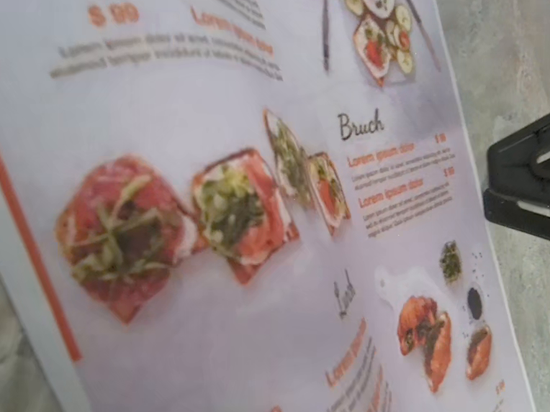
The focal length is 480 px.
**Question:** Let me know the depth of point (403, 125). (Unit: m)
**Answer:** approximately 0.191 m

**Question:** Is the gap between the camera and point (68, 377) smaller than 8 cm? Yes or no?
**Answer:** no

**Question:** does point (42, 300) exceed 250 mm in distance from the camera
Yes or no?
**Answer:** no

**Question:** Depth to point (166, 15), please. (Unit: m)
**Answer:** approximately 0.128 m

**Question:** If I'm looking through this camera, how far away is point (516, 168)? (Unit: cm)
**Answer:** approximately 15.1 cm

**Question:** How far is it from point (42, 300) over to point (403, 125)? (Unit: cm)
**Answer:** approximately 14.1 cm

